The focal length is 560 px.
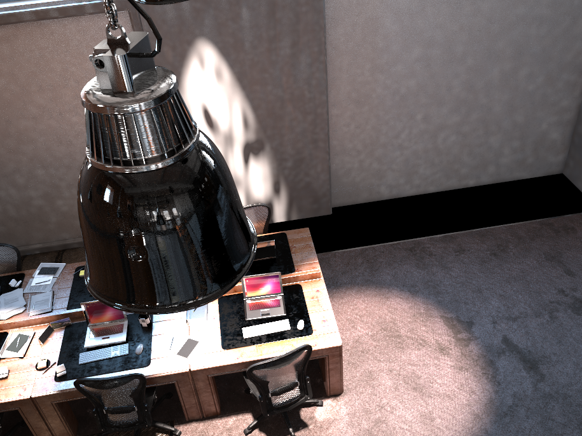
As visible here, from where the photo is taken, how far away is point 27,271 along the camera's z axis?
242 inches

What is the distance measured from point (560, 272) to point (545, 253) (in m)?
0.36

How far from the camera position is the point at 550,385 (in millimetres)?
5400

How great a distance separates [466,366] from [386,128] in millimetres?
3177

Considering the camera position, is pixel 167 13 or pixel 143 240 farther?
pixel 167 13

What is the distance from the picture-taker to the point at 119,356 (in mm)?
5109

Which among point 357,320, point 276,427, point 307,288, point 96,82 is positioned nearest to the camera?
point 96,82

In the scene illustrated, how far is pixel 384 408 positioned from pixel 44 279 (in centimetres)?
377

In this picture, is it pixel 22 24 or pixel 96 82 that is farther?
pixel 22 24

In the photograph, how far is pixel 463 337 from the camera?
5940 mm

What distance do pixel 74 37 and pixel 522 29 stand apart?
5.17 m

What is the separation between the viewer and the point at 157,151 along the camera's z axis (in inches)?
46.9

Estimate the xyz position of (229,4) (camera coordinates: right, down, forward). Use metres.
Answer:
(-0.63, -2.19, 5.78)

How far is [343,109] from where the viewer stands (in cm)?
706

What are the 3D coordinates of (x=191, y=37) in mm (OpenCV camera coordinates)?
(-1048, -1893, 5922)

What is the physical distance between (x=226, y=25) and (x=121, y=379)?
144 inches

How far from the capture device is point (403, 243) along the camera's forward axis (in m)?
7.21

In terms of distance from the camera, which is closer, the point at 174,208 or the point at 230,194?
the point at 174,208

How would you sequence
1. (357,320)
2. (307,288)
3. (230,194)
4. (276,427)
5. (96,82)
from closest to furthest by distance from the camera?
1. (96,82)
2. (230,194)
3. (276,427)
4. (307,288)
5. (357,320)

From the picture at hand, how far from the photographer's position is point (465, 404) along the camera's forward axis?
17.4ft

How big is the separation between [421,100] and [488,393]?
3638 mm

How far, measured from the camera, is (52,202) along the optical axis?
7217 mm

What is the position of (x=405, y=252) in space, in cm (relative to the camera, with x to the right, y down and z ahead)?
(143, 43, 706)
